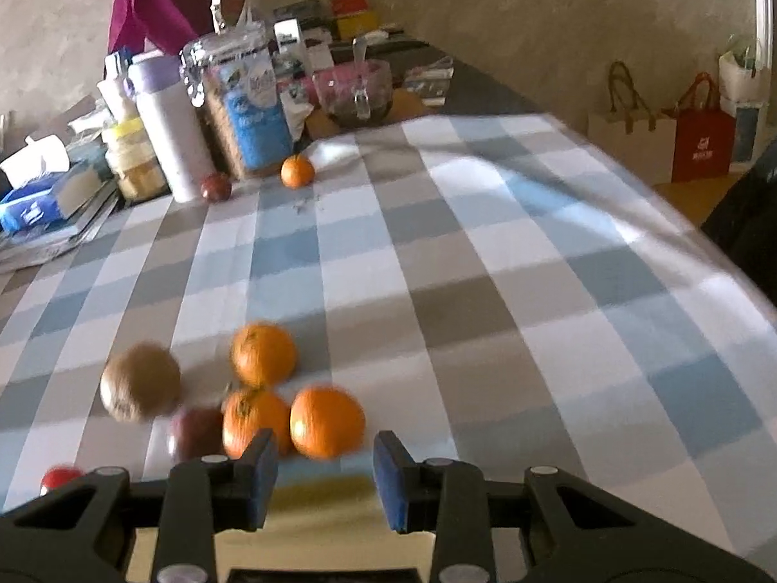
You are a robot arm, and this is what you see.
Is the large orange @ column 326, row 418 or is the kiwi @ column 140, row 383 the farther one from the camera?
kiwi

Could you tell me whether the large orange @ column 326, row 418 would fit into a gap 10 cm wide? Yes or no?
Yes.

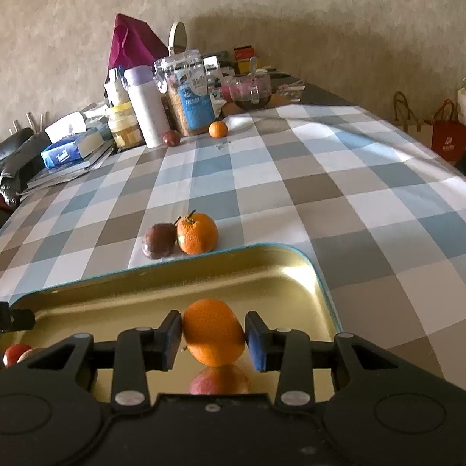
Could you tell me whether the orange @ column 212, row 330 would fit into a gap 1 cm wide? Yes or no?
No.

